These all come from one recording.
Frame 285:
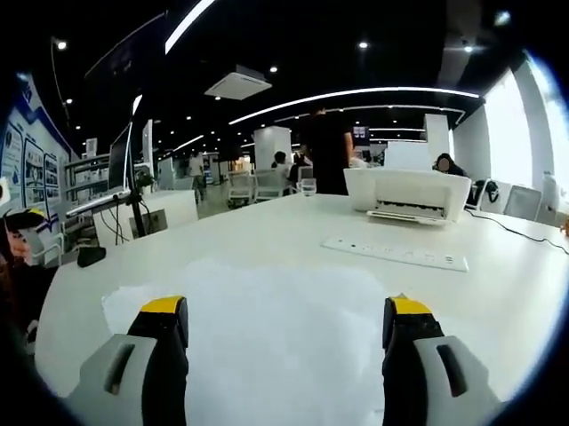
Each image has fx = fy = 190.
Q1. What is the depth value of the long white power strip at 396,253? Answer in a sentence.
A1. From where the picture was taken, the long white power strip at 396,253 is about 1.0 ft away.

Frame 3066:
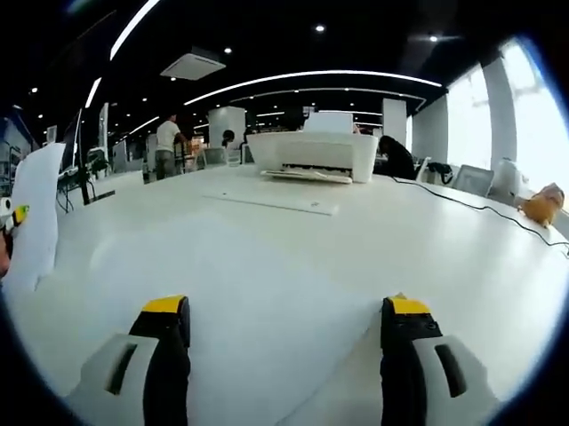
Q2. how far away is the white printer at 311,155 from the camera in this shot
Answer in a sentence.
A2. The estimated depth of the white printer at 311,155 from the camera is 1.9 ft.

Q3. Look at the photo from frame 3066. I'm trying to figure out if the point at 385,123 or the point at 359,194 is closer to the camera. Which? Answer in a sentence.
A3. In the comparison between the point at 385,123 and the point at 359,194, the closer to the camera is the point at 359,194.

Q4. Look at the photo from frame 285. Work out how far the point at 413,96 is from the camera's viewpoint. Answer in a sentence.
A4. By my estimate, the point at 413,96 is 10.1 ft from the camera.

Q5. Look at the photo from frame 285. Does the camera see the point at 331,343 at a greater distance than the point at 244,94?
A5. No

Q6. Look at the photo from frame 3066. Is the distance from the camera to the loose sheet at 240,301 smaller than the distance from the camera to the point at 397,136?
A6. Yes

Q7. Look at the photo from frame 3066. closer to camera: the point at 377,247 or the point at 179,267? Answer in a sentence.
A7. Between the point at 377,247 and the point at 179,267, the lens is nearest to the point at 179,267.

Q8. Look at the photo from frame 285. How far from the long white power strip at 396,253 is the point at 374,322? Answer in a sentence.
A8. Going straight from the point at 374,322 to the long white power strip at 396,253 covers 0.6 ft.

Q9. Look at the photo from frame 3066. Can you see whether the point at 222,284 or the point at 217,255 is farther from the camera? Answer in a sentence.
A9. Of the point at 222,284 and the point at 217,255, the one with the larger depth is the point at 217,255.

